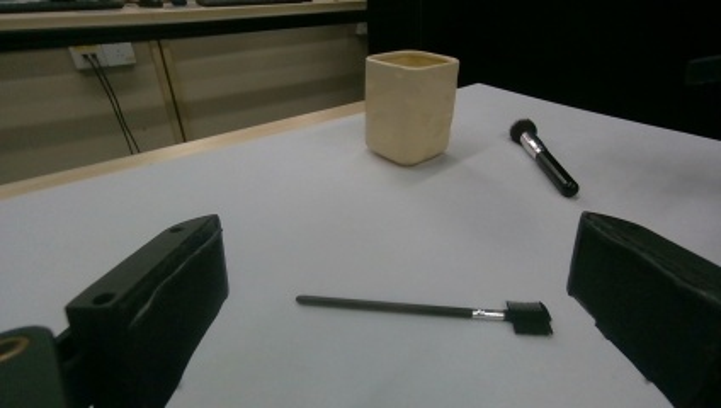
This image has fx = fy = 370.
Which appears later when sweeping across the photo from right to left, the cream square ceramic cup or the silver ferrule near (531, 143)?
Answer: the cream square ceramic cup
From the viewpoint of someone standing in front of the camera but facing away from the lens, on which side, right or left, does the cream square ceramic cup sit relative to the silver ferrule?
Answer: left
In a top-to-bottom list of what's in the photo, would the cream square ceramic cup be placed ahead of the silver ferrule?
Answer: yes
